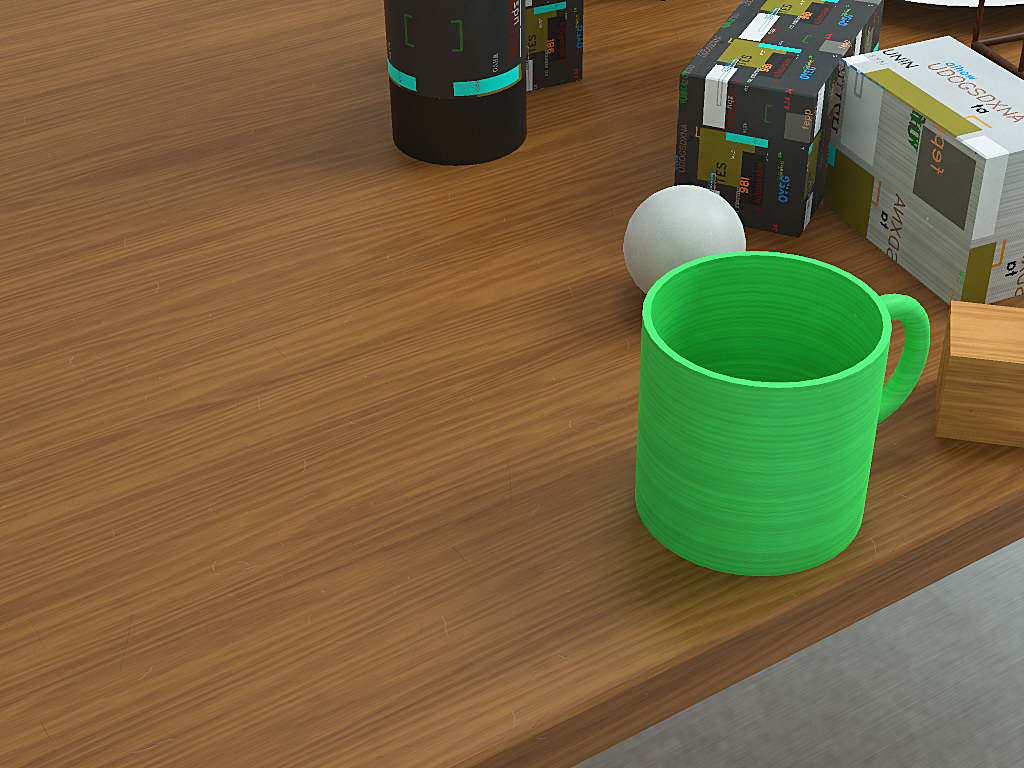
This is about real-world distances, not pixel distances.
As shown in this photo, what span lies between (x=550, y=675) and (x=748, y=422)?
113 millimetres

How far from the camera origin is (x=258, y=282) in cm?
76.4

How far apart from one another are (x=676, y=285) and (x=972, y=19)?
50.7cm

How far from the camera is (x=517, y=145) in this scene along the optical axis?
871mm

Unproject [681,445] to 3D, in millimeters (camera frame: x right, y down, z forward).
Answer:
(62, 22, 571)

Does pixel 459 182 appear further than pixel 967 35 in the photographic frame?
No

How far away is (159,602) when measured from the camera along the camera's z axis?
584mm

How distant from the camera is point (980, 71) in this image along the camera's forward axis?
755 mm

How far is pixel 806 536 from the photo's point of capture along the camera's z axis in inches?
22.92

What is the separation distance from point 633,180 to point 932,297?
0.179 meters

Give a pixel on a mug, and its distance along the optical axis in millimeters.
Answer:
[765,441], 553 millimeters

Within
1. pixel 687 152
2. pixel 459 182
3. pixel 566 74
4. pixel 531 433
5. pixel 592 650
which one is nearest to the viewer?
pixel 592 650

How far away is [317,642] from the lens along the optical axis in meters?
0.566

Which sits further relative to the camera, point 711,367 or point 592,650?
point 711,367

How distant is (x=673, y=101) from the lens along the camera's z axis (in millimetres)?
918

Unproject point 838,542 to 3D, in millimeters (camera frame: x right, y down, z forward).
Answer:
(124, 60, 595)

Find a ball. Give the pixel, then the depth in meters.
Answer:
[679, 232], 0.702 meters

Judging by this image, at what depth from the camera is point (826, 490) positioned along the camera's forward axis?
1.877 ft

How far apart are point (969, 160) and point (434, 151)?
0.294 meters
